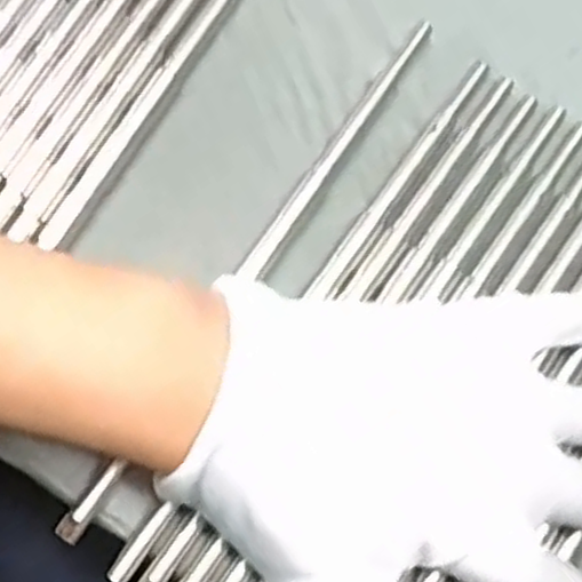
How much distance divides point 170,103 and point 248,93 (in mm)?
28

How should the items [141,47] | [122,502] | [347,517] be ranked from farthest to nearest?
1. [141,47]
2. [122,502]
3. [347,517]

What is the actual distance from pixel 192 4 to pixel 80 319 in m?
0.142

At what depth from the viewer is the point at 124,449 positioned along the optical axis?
0.220m

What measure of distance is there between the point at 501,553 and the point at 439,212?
0.370 feet

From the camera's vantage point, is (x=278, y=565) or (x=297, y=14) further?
(x=297, y=14)

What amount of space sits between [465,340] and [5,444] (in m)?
0.154

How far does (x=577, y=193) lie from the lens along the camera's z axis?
30.1 centimetres

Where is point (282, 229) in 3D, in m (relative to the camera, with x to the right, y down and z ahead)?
(-0.003, -0.021, 0.289)

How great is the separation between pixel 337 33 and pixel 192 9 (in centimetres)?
5.2

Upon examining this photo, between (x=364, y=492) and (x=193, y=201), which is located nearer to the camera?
(x=364, y=492)

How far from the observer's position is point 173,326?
0.722 feet

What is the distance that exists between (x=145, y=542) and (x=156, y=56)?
166 millimetres

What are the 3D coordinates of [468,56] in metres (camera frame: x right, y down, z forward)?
(0.062, -0.082, 0.310)

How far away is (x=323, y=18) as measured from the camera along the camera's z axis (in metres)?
0.312

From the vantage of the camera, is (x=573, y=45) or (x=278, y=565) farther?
(x=573, y=45)

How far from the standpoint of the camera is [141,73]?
11.65 inches

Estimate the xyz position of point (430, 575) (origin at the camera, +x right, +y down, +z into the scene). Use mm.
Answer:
(44, 89, 266)

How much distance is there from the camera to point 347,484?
238 mm

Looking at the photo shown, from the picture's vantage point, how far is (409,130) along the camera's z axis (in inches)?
11.93

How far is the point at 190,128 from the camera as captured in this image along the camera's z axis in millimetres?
297

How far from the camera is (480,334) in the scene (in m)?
0.270

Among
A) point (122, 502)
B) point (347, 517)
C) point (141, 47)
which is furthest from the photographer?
point (141, 47)
